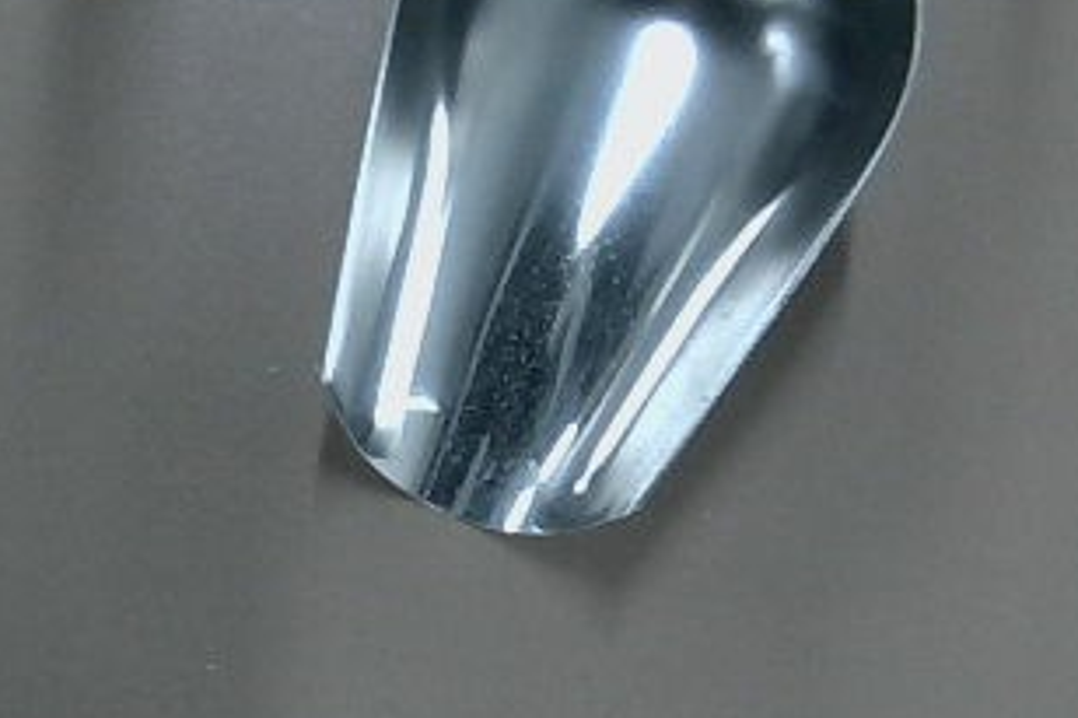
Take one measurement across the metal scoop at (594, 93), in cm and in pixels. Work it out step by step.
True span: about 9.2 cm
Edges: (392, 38), (868, 168)
Span in the image = sqrt((868 - 392)^2 + (168 - 38)^2) = 493 px
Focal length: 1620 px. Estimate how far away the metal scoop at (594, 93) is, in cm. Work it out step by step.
Distance from the camera = focal length * true span / span in the image = 1620 * 9.2 / 493 = 30.2 cm
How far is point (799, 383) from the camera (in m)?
0.33
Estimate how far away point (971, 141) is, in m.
0.33
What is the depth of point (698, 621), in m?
0.33
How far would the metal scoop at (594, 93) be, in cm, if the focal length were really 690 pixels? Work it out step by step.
Distance from the camera = focal length * true span / span in the image = 690 * 9.2 / 493 = 12.9 cm
